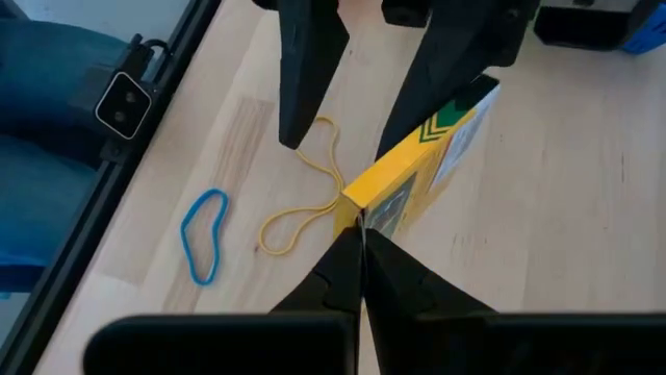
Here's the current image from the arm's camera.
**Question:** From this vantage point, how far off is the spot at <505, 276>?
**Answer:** 26 centimeters

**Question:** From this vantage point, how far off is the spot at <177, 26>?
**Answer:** 33 centimeters

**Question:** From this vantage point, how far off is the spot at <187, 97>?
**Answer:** 31 centimeters

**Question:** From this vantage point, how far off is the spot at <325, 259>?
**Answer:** 8 centimeters

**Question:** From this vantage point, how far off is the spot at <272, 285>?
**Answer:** 26 centimeters

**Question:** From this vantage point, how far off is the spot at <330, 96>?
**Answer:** 31 centimeters

